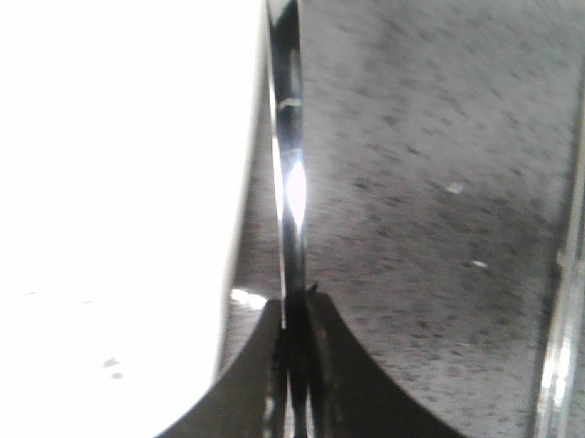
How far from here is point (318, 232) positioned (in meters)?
0.178

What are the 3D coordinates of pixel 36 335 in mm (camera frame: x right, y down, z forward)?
(-101, 50, 180)

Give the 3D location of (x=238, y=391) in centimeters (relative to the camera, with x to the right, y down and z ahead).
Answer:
(-0.8, 3.0, 7.4)

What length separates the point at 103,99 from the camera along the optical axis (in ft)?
0.562

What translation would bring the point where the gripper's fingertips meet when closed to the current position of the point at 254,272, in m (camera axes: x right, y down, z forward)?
(-0.017, -0.006, 0.062)

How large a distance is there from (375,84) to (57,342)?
6.33 inches

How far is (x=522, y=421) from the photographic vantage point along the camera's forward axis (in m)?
0.184

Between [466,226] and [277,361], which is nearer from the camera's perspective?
[277,361]

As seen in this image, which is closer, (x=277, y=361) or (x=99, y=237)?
(x=277, y=361)

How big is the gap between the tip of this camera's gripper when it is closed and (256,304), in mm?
66

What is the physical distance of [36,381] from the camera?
18.2 cm

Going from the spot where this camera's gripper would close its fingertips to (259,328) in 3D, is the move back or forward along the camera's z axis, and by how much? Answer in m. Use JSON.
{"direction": "back", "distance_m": 0.019}

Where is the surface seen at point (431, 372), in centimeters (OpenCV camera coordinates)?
(5.7, 6.6, 18.3)

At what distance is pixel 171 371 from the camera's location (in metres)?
0.181

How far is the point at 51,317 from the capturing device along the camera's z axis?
180 millimetres

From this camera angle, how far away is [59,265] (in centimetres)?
17.8

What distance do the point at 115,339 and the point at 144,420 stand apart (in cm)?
3.5

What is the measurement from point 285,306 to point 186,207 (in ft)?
0.269

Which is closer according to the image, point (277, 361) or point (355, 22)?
point (277, 361)

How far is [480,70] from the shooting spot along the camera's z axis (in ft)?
0.562

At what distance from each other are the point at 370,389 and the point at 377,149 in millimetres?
116

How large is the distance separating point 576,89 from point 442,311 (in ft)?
0.324

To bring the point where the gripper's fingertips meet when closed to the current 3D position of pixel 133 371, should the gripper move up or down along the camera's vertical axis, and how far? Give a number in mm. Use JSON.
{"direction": "down", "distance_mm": 33}

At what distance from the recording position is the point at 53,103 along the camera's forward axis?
6.75 inches
